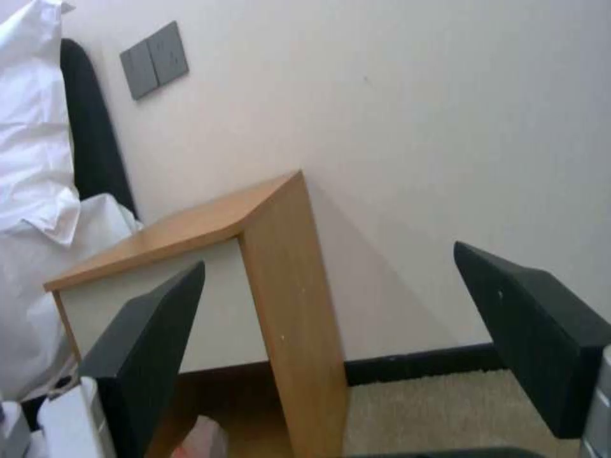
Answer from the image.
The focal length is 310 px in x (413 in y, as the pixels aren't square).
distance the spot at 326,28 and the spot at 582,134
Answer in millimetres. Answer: approximately 510 millimetres
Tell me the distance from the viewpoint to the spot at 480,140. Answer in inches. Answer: approximately 24.2 inches
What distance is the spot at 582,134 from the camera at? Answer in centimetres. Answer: approximately 56.8 centimetres
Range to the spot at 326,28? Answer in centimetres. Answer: approximately 64.4 centimetres
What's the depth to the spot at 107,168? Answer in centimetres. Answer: approximately 80.9 centimetres
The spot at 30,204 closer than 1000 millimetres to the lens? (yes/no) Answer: yes
